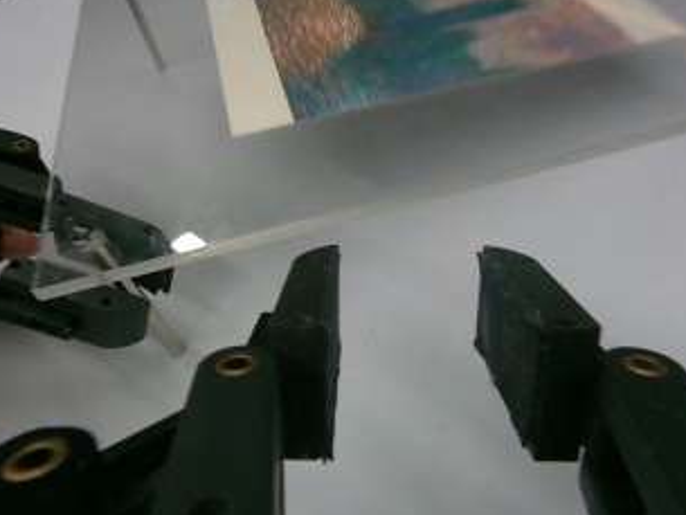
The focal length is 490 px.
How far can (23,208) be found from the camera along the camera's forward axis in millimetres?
174

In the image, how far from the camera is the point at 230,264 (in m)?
0.216

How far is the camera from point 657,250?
6.48 inches

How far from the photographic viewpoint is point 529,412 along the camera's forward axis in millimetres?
75

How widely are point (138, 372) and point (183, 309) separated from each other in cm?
3.0

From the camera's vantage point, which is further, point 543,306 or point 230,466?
point 543,306

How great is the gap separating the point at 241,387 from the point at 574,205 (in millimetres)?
162

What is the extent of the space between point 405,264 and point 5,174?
0.144 meters

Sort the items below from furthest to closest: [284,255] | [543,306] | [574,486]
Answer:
[284,255] → [574,486] → [543,306]

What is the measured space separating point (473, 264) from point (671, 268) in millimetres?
66

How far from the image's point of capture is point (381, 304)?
184 millimetres

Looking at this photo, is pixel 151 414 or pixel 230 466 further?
pixel 151 414

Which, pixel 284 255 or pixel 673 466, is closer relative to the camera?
pixel 673 466

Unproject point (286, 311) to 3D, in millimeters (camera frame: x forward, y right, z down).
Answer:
(78, -9, 9)

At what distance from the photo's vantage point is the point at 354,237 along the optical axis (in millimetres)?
206

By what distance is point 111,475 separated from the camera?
6.4cm

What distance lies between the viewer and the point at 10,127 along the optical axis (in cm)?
34.2

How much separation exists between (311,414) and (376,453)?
89 millimetres

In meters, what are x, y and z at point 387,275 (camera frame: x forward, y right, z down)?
(0.191, 0.018, 0.007)

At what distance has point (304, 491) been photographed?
0.154 m

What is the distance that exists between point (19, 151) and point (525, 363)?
0.619ft

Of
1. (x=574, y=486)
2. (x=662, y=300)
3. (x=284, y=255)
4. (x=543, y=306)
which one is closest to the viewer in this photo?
(x=543, y=306)

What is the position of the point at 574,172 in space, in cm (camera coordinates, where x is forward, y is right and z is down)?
(19.3, 9.4, -3.5)
